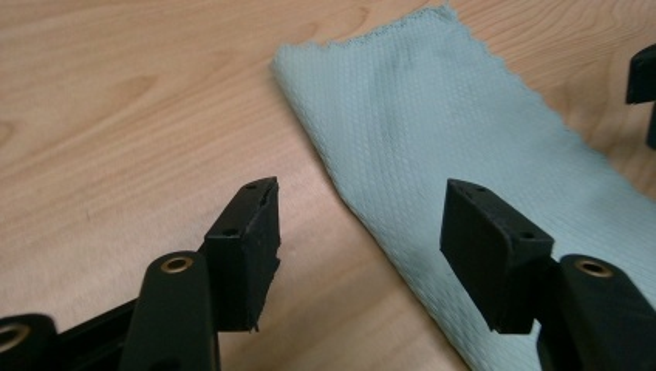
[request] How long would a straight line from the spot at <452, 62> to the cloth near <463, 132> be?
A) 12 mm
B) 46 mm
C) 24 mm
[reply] B
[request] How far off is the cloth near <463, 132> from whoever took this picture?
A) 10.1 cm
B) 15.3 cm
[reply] B
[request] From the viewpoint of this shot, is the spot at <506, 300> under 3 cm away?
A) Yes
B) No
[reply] B
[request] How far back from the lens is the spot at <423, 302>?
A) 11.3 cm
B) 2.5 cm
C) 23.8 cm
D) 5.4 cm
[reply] A
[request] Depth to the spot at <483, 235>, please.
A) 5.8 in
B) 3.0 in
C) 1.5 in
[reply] B
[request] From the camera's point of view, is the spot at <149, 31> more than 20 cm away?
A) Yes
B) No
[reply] B
